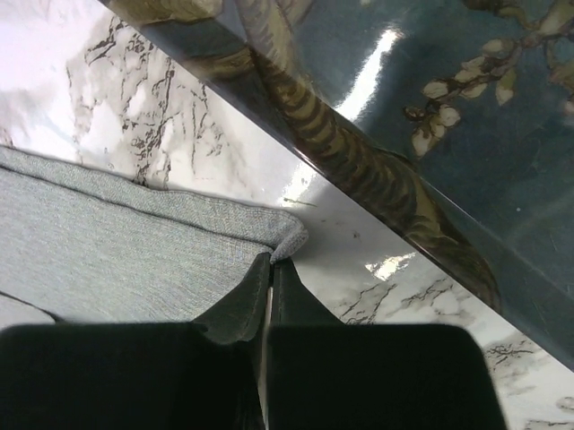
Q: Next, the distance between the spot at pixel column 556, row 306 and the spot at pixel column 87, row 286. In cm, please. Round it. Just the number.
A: 26
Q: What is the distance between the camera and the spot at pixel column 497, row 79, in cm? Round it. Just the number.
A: 9
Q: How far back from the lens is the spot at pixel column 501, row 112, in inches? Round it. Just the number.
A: 4
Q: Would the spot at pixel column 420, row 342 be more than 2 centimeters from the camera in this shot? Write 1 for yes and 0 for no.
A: 1
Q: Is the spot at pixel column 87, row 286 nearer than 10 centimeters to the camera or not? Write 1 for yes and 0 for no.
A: 0
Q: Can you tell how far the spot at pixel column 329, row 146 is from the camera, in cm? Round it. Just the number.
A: 11
